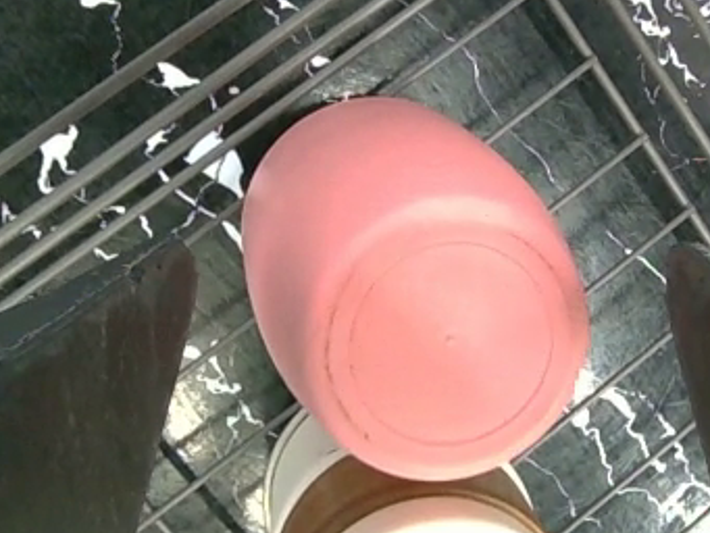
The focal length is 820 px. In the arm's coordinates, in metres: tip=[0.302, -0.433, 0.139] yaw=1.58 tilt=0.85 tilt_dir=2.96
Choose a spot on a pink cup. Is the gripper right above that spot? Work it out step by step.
Pink cup: at (411, 284)
Where the gripper would land: (434, 260)
Gap right in the picture ≈ -0.006 m
Gap up in the picture ≈ -0.002 m
Picture right, in the arm's axes = (cos(yaw), sin(yaw)) = (cos(1.58), sin(1.58)) = (-0.009, 1.000)
Picture up, in the arm's axes = (-sin(yaw), cos(yaw)) = (-1.000, -0.009)
Move = gap right × picture right + gap up × picture up = -0.006 × (-0.009, 1.000) + (-0.002) × (-1.000, -0.009) = (0.002, -0.006) m
New position = tip + move = (0.302, -0.433) + (0.002, -0.006) = (0.304, -0.439) m
Length of the move = √(0.002² + (-0.006)²) = 0.006 m
Lined up (within 0.02 m)? 0.006 < 0.02, so yes
